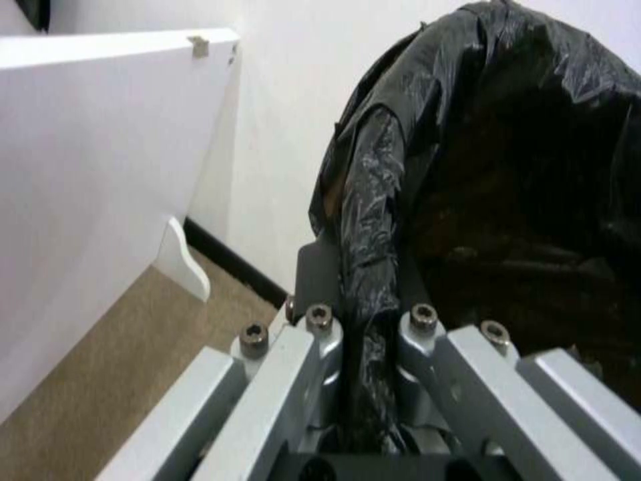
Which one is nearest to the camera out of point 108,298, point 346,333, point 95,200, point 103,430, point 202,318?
point 346,333

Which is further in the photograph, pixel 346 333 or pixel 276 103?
pixel 276 103

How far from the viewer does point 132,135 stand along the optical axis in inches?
17.59

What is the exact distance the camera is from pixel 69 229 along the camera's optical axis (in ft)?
1.35

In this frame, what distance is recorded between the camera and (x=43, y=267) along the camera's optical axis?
396mm

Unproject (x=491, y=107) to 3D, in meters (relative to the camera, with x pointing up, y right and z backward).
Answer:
(0.048, 0.082, -0.155)

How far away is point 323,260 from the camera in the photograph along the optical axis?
4.92 inches

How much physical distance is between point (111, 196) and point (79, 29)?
1.151 feet

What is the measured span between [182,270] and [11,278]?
0.38 meters

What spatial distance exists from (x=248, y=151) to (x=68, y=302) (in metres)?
0.38

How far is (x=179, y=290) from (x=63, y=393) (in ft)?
0.87

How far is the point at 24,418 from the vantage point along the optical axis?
1.518 ft

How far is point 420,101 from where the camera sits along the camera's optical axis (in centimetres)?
13.2

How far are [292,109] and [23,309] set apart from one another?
474 mm

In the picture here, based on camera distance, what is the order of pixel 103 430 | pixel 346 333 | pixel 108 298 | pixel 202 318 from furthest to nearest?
1. pixel 202 318
2. pixel 108 298
3. pixel 103 430
4. pixel 346 333

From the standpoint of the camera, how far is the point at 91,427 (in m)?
0.50

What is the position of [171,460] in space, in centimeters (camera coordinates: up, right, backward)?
(-3.2, -2.9, -6.3)

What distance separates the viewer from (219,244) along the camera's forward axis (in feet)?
2.72

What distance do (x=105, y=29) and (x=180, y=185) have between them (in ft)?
0.84

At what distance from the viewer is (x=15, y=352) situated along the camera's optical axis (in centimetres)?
41.7

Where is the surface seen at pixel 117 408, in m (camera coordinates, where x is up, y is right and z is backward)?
(-0.208, -0.336, -0.533)

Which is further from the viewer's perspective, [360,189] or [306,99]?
[306,99]
